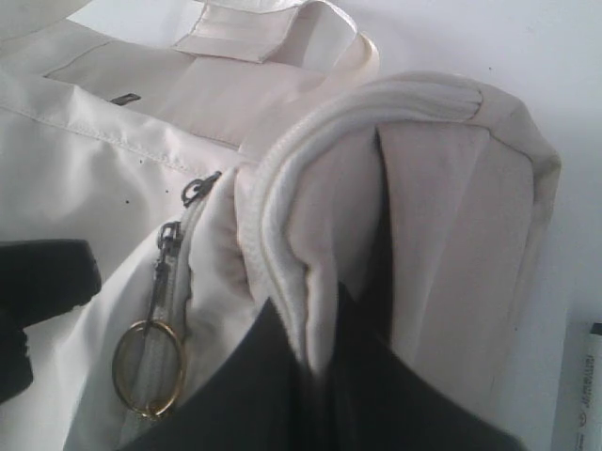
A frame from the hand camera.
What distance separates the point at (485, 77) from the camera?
29.6 centimetres.
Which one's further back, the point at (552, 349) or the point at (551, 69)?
The point at (551, 69).
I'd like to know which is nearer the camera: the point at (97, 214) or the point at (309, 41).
The point at (97, 214).
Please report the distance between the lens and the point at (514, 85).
29.0 centimetres.
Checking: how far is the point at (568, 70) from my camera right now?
28.3 centimetres.
